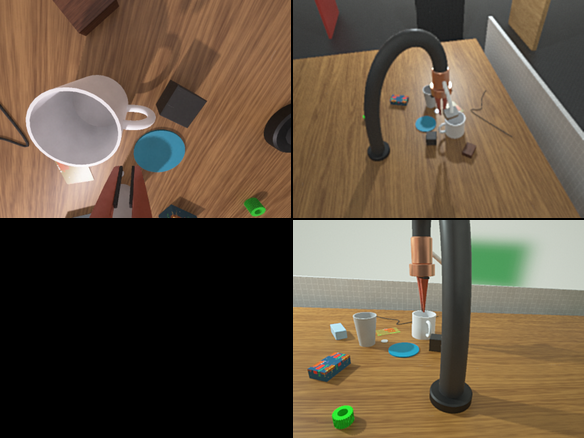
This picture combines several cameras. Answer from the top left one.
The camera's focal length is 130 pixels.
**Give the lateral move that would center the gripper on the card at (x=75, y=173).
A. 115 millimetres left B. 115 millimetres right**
A

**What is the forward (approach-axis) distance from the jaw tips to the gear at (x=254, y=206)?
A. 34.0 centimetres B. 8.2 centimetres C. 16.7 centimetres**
B

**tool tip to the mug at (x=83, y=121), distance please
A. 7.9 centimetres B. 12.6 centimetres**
B

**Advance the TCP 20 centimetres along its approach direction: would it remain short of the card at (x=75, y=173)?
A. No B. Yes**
A

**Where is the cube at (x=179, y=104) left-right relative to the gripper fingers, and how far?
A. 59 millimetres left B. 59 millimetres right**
B

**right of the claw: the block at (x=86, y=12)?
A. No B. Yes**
A

